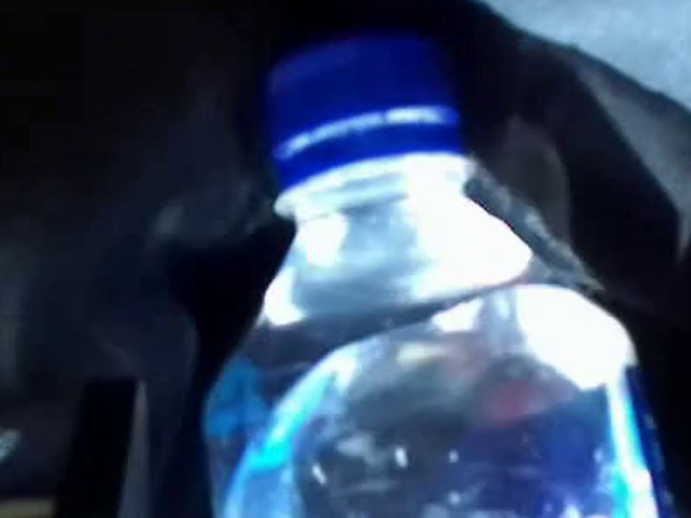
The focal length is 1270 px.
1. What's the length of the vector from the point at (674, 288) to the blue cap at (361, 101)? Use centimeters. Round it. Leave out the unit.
5
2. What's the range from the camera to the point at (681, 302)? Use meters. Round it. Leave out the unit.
0.18
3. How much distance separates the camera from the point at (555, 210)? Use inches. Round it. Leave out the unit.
7
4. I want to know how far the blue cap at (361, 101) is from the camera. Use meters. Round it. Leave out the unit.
0.17
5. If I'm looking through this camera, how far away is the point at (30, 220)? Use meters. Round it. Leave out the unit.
0.16
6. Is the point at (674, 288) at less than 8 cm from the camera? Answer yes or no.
No
